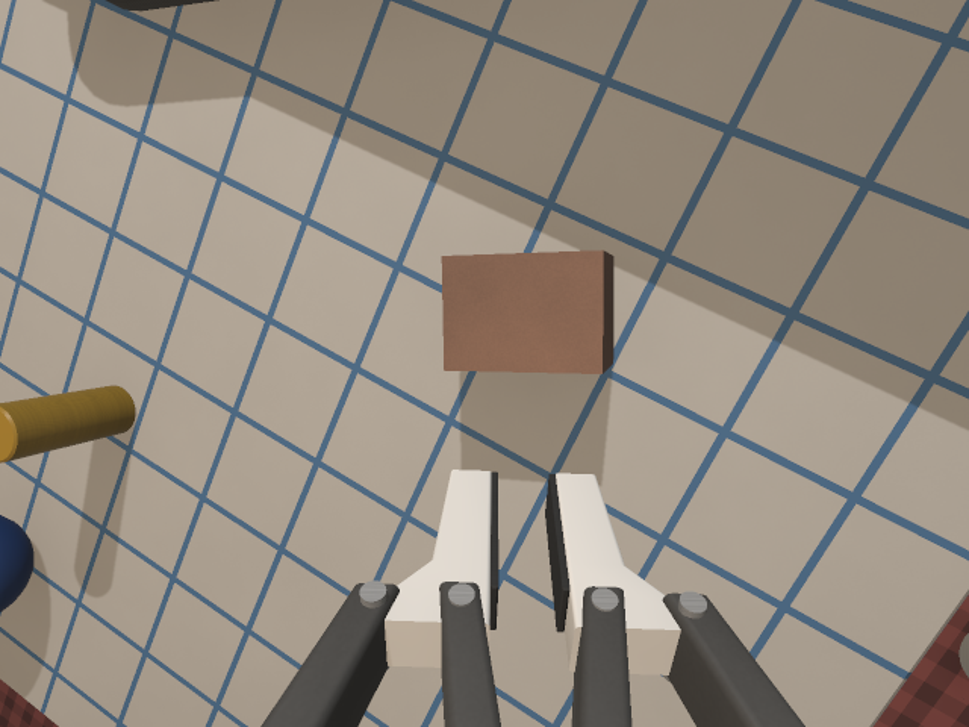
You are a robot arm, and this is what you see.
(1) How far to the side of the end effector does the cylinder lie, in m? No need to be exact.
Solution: left by 0.19
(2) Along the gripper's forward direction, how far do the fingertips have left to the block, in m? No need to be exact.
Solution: 0.08
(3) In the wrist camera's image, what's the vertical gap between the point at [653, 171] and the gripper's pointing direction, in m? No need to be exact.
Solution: up by 0.04
